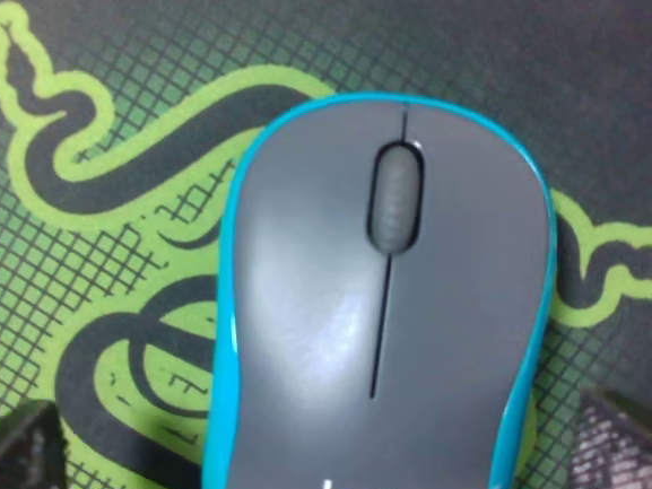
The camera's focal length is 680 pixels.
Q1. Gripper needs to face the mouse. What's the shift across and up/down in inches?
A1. Right 0.4 in; up 1.3 in

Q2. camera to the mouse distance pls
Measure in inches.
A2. 4.3 in

